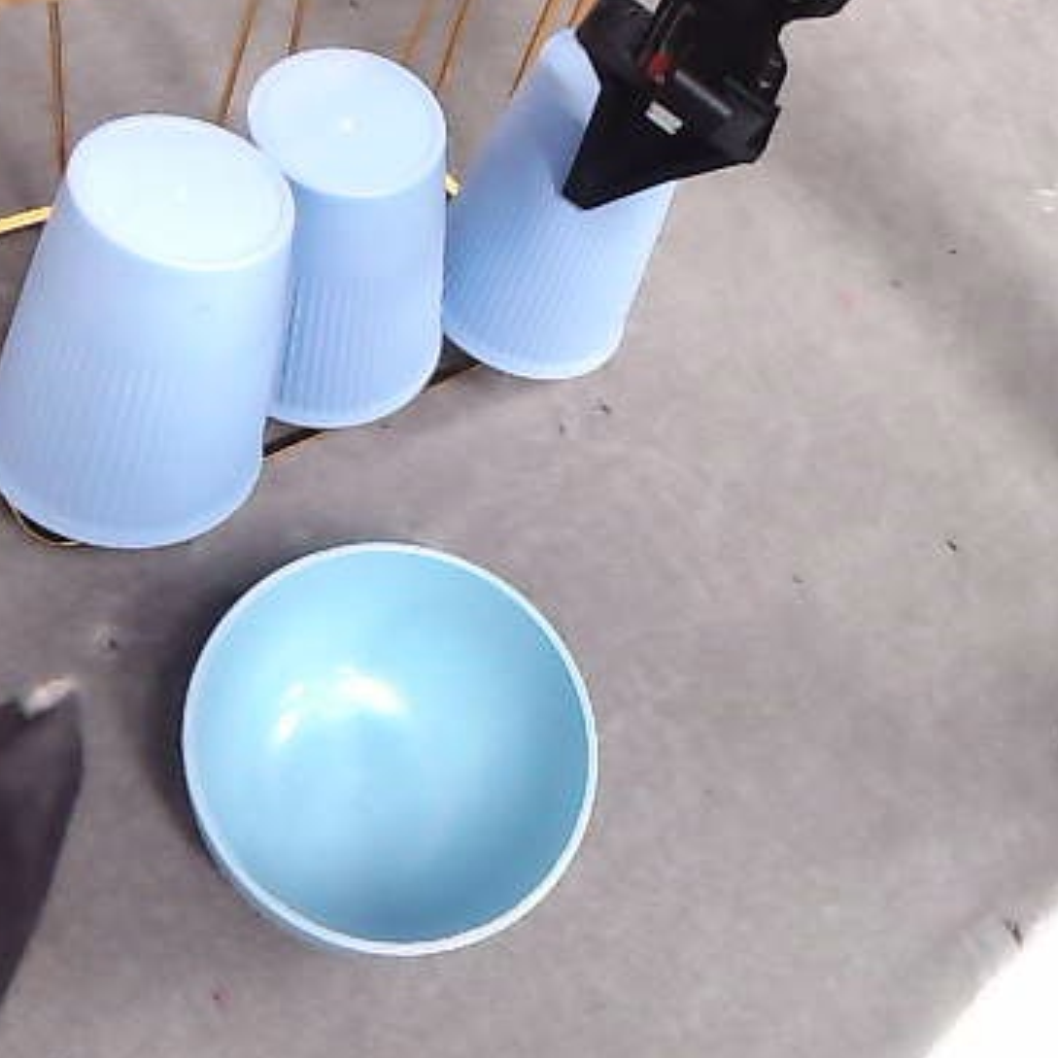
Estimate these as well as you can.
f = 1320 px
**If this photo were printed across a two-page spread, which page would the cup be on, right or left?**
left

**A puck slides from the cup horizontally toward the right border of the image. Will it go over the image's central vertical line?**
yes

